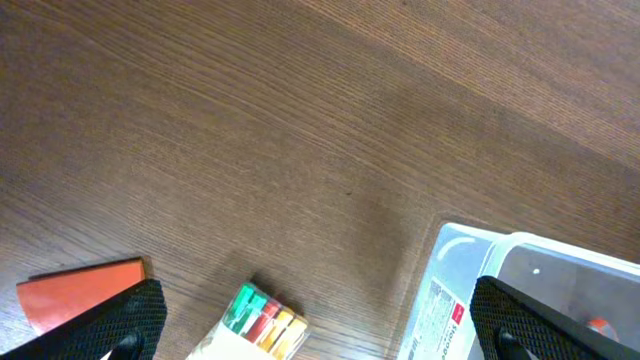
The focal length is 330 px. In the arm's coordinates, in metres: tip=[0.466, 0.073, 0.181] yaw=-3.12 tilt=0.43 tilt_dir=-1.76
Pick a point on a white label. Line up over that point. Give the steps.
White label: pixel (438, 321)
Spot straight below the gripper: (299, 211)
Offset right in the picture ≈ 0.101 m
Offset up in the picture ≈ -0.075 m
Picture right, in the arm's axes = (cos(yaw), sin(yaw)) = (cos(-3.12), sin(-3.12)) = (-1.000, -0.022)
Picture up, in the arm's axes = (-sin(yaw), cos(yaw)) = (0.022, -1.000)
Move = offset right × picture right + offset up × picture up = 0.101 × (-1.000, -0.022) + (-0.075) × (0.022, -1.000) = (-0.103, 0.073) m
New position = tip + move = (0.466, 0.073) + (-0.103, 0.073) = (0.363, 0.146) m
Length of the move = √((-0.103)² + 0.073²) = 0.126 m
Lined up before the move (within 0.02 m)? 0.126 ≥ 0.02, so no
